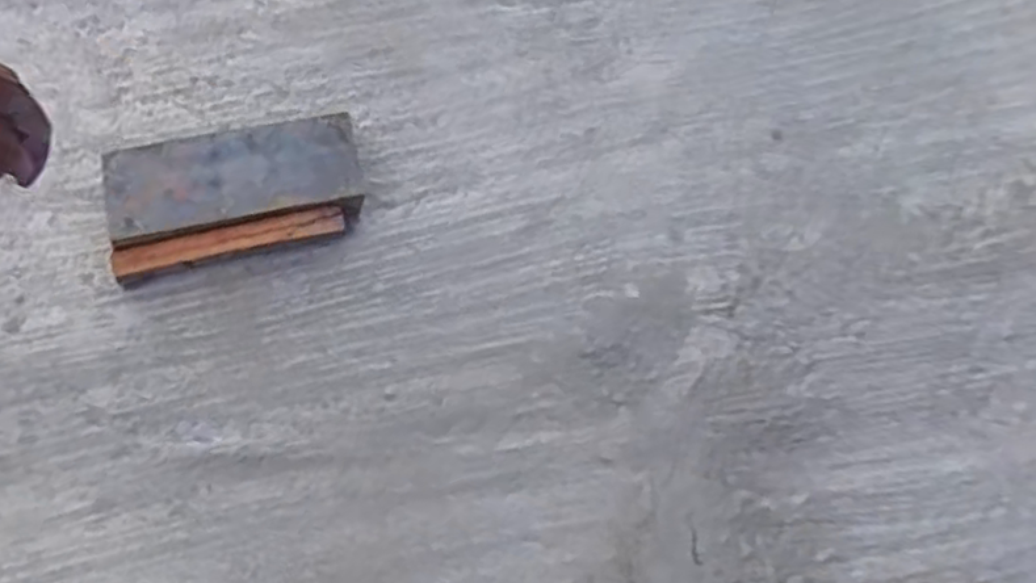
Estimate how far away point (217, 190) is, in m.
1.231
